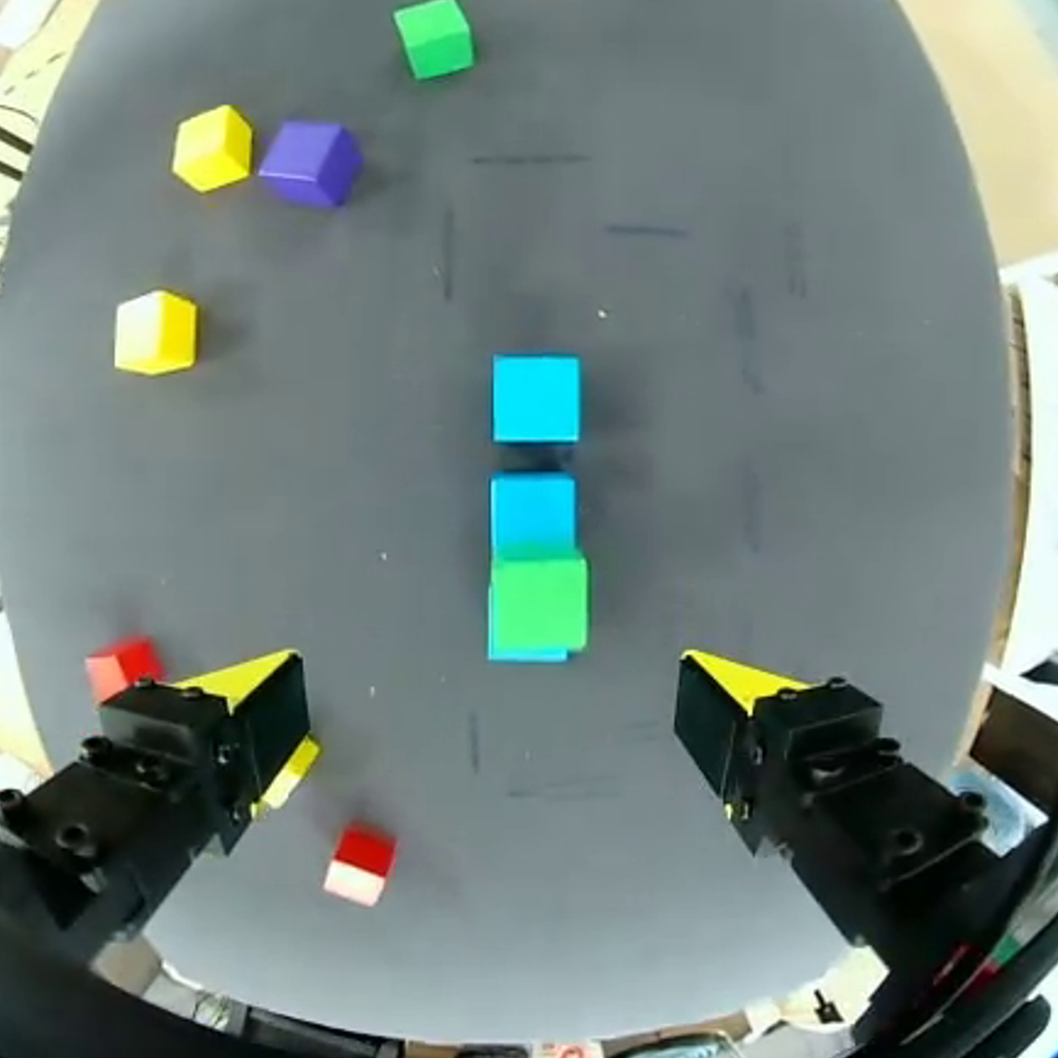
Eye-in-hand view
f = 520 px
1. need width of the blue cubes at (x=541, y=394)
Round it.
The blue cubes at (x=541, y=394) has a width of 3 cm.
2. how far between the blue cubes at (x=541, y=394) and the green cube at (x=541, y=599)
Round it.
From the blue cubes at (x=541, y=394) to the green cube at (x=541, y=599) it is 7 cm.
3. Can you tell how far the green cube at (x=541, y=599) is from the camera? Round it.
Along the camera's viewing axis, the green cube at (x=541, y=599) is 15 cm out.
